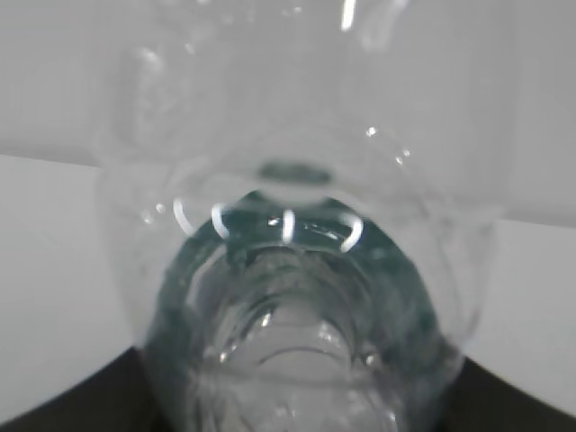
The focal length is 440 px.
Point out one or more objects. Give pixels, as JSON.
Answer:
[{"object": "bottle", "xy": [297, 298]}]

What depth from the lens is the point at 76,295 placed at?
22.2 centimetres

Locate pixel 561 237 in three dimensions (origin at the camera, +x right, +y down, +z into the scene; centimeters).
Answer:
(18.7, 2.6, 30.8)

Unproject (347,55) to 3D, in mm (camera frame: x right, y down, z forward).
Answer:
(40, -100, 308)

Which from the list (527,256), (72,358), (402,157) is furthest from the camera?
(402,157)

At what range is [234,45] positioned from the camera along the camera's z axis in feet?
1.031

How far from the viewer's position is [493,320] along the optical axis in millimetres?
228

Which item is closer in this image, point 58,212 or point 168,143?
point 58,212

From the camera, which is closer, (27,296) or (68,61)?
(27,296)

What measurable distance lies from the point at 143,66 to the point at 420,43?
0.653ft

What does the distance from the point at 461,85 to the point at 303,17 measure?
0.118 meters

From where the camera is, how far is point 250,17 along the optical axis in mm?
302

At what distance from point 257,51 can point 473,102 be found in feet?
0.515

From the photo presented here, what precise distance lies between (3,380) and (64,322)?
0.114 feet

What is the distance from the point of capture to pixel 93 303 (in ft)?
0.713

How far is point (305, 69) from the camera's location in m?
0.318

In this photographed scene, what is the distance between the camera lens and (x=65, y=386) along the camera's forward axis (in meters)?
0.175

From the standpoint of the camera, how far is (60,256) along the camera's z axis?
0.815 ft
